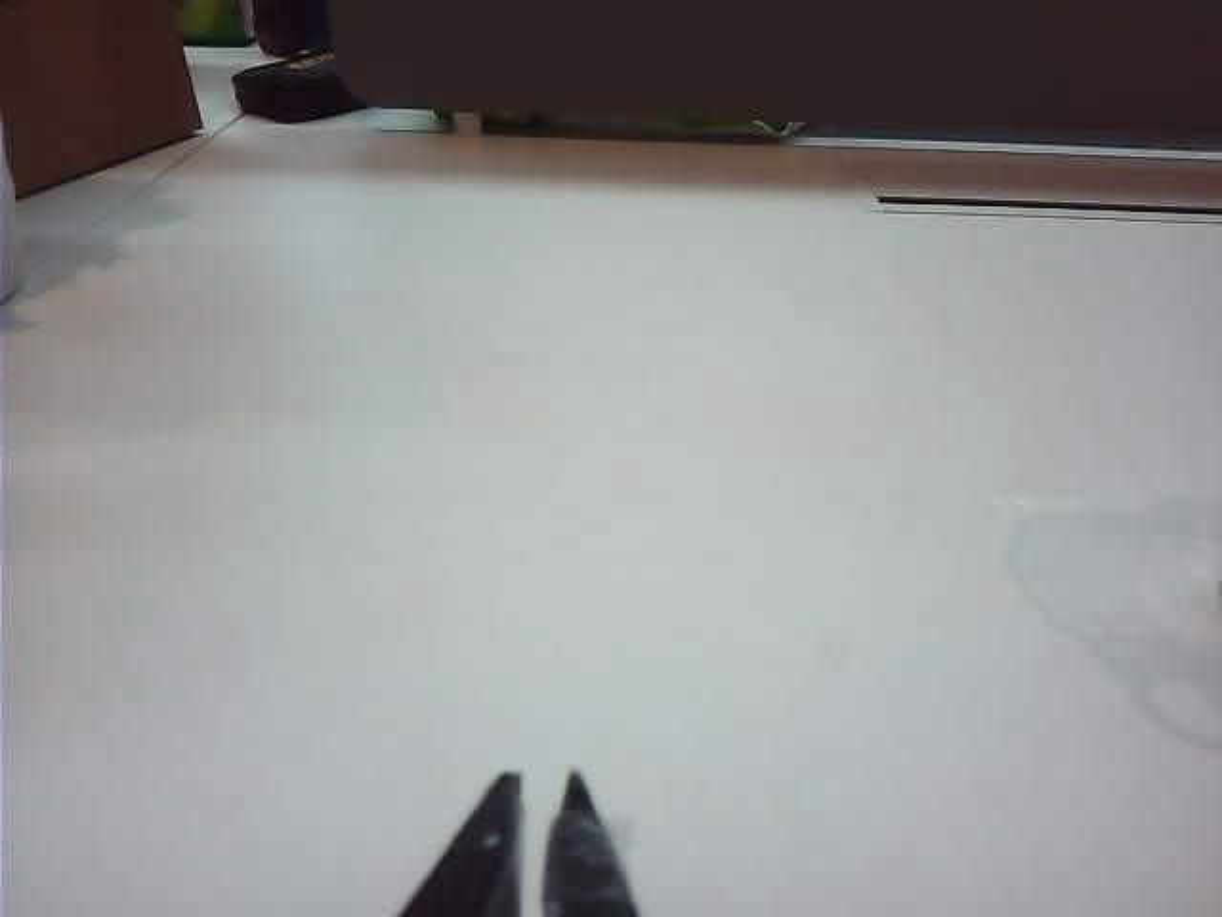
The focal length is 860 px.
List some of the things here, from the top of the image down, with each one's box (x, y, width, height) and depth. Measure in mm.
- brown box: [0, 0, 200, 195], 609 mm
- dark brown panel: [332, 0, 890, 143], 706 mm
- black object: [233, 52, 134, 70], 753 mm
- clear plastic object: [1008, 497, 214, 256], 308 mm

